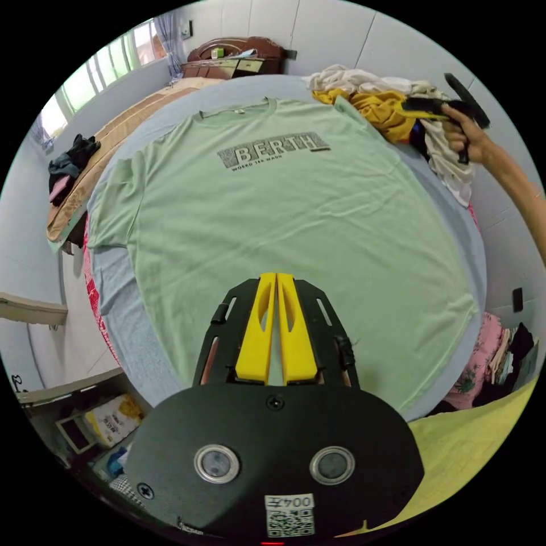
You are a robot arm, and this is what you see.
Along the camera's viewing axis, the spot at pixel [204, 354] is 0.07 m out.
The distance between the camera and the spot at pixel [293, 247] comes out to 0.19 m.
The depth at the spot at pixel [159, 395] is 0.15 m.
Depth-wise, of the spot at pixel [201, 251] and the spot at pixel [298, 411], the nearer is the spot at pixel [298, 411].
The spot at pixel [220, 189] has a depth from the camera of 0.20 m.
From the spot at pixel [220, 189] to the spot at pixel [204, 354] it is 0.22 m.
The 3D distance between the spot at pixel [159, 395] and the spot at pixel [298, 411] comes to 0.22 m.
